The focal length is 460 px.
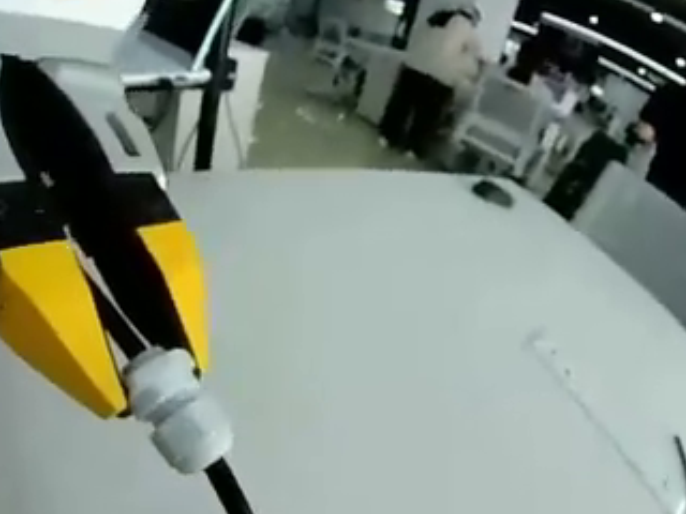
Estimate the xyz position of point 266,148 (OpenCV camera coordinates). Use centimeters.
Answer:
(-48.2, -72.8, 293.8)

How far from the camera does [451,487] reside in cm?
31.3

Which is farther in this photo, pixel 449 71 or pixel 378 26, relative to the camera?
pixel 378 26

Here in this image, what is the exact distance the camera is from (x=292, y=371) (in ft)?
1.193

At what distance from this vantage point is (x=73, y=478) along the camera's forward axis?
22.0cm

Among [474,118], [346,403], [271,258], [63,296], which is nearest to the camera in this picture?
[63,296]

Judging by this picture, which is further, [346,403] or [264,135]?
[264,135]

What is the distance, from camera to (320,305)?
451 mm

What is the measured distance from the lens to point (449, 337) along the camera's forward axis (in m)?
0.477

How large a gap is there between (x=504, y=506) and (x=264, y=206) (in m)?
0.453

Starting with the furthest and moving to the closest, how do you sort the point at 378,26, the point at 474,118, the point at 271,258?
1. the point at 378,26
2. the point at 474,118
3. the point at 271,258

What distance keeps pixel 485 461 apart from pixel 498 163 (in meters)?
2.746

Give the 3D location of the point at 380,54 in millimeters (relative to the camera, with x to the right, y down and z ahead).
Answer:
(443, -1960, 4101)

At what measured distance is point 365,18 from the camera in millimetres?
4851

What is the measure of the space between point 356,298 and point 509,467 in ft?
0.765

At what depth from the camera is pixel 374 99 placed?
425.5 cm

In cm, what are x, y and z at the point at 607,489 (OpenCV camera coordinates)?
(28.3, 21.3, 35.7)

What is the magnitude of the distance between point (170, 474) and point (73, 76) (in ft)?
0.786

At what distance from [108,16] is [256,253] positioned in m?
0.374

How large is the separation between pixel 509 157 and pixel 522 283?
7.793ft

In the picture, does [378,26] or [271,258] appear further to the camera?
[378,26]

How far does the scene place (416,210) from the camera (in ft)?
2.440

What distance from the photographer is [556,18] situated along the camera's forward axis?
4338 millimetres
